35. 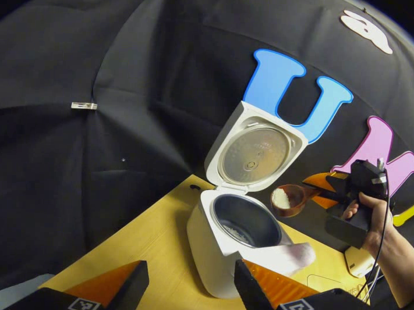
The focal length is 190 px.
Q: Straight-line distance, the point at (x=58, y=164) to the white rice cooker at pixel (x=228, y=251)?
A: around 0.599 m
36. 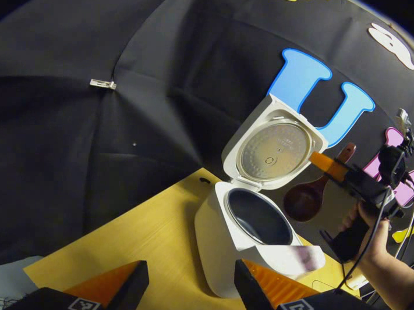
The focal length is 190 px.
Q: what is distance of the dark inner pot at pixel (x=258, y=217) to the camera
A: around 0.494 m
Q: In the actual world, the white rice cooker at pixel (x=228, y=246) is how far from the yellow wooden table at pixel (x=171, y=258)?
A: around 0.142 m
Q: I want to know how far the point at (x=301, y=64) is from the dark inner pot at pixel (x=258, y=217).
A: around 0.547 m
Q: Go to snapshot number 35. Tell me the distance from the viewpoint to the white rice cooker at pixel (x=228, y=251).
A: around 0.288 m
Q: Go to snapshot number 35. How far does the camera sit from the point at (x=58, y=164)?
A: around 0.479 m
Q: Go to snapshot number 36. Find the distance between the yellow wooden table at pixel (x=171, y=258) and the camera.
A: around 0.327 m
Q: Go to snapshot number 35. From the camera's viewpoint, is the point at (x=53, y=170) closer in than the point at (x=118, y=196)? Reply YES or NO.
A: YES
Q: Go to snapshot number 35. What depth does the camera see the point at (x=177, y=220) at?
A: around 0.517 m
